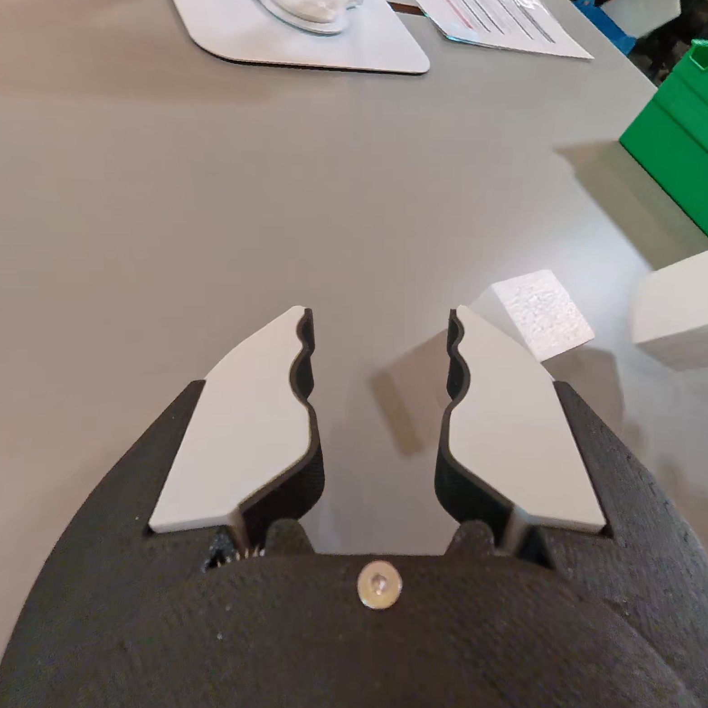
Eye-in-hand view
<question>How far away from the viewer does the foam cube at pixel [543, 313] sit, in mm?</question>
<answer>183mm</answer>
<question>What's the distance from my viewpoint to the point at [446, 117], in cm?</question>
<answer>32.8cm</answer>
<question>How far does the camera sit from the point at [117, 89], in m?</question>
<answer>0.239m</answer>
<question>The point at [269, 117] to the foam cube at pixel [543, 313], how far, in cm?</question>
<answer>23.6cm</answer>
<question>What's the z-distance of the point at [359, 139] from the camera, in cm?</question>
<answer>28.1cm</answer>
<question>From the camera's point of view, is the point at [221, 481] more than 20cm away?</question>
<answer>No</answer>
